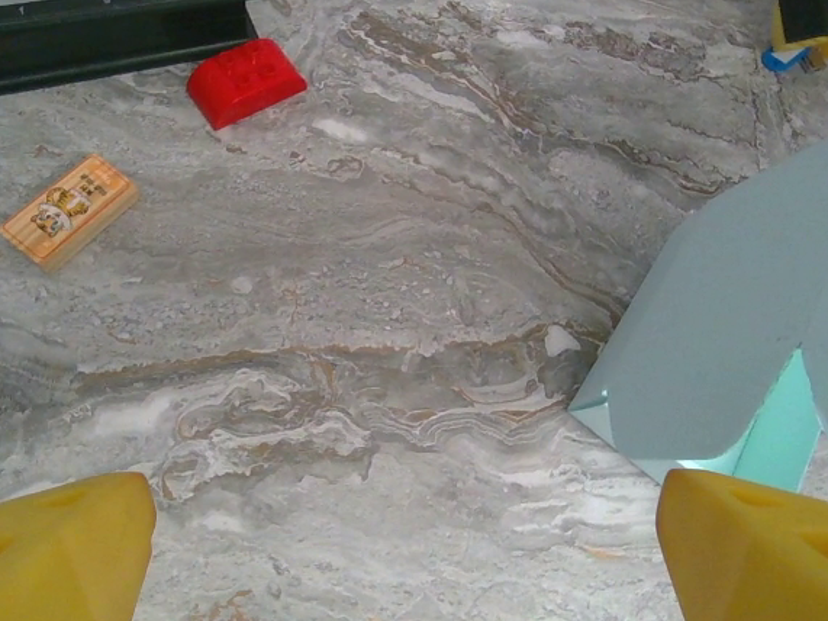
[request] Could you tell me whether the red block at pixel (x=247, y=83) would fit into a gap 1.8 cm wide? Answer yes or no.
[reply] no
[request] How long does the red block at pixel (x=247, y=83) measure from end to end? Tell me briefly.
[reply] 6.1 cm.
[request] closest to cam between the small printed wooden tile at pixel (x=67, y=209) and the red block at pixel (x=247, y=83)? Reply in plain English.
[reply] The small printed wooden tile, by the look of it.
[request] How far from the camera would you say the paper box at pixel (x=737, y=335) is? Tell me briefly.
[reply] Approximately 21.5 cm.
